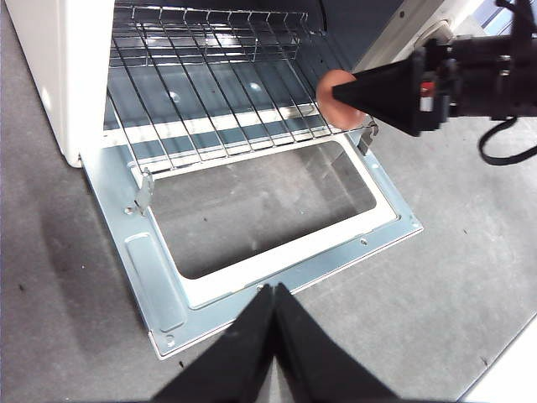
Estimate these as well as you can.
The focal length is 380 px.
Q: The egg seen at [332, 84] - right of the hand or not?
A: yep
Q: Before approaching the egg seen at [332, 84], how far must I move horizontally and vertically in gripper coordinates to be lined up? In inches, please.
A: right: 2.0 / up: 2.0
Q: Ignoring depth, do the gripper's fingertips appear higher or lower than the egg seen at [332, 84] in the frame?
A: lower
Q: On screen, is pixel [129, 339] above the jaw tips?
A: nope
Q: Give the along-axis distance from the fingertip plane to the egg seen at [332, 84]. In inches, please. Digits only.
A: 10.2
